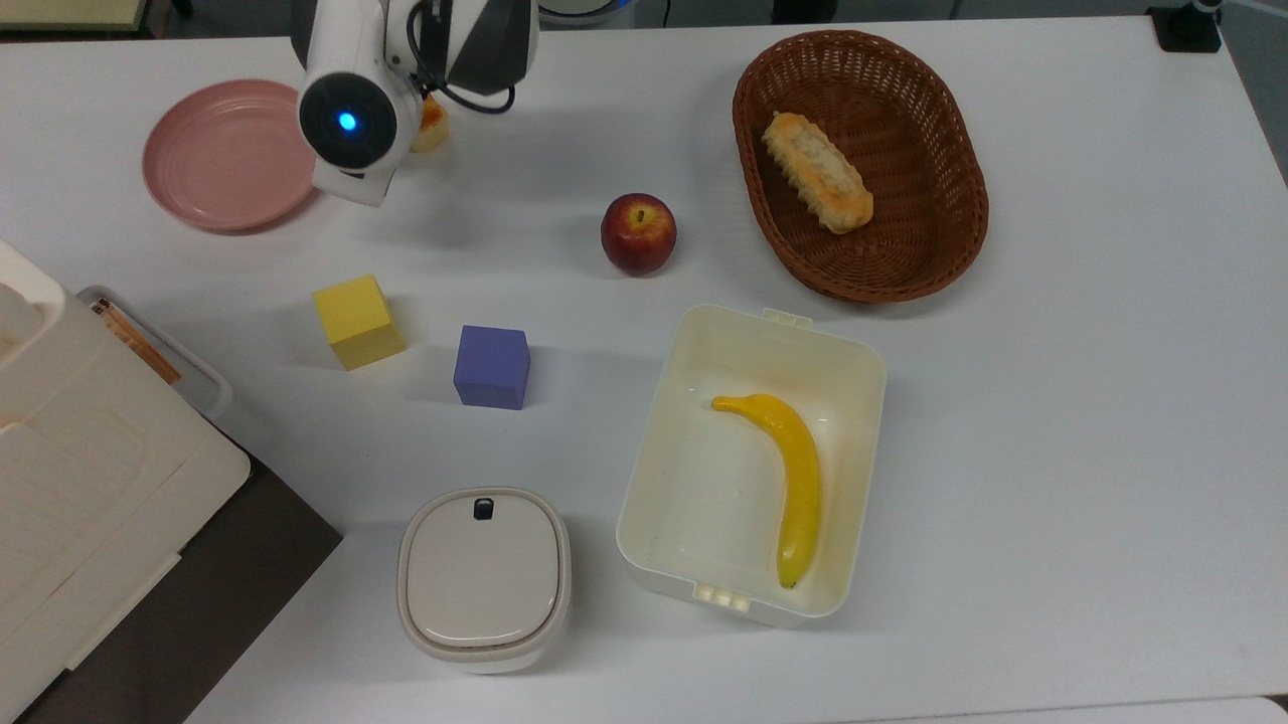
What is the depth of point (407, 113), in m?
0.682
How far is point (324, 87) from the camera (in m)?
0.643
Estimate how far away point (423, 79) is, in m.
0.886
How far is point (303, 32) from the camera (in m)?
0.673
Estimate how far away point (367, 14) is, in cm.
65.5
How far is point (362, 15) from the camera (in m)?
0.654
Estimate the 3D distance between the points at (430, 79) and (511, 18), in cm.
23.6
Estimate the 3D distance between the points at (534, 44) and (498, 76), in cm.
3.9
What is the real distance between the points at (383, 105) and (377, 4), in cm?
7.5
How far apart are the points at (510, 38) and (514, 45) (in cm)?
0.9
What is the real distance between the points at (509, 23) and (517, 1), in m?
0.019
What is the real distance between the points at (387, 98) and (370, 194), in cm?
18.1
